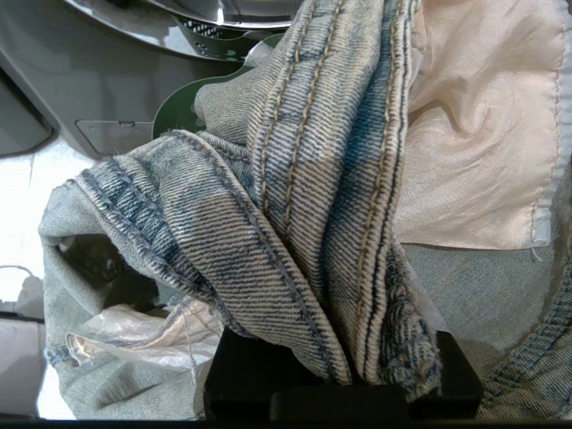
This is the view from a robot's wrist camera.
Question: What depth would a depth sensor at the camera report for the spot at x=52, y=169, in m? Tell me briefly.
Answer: Roughly 0.723 meters from the viewpoint.

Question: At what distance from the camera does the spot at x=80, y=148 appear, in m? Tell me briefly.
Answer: Roughly 0.688 meters.

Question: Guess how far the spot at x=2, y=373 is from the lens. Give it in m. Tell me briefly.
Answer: 0.389 meters or so.

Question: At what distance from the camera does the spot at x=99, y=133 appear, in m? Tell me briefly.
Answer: It's 0.631 meters away.

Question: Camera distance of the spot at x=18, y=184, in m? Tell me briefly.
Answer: Looks like 0.706 meters.

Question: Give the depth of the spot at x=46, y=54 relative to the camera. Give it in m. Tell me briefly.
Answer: The depth is 0.460 meters.

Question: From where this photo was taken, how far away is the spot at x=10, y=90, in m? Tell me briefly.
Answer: 0.595 meters from the camera.

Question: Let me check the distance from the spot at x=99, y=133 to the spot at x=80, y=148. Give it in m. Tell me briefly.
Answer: That's roughly 0.086 meters.

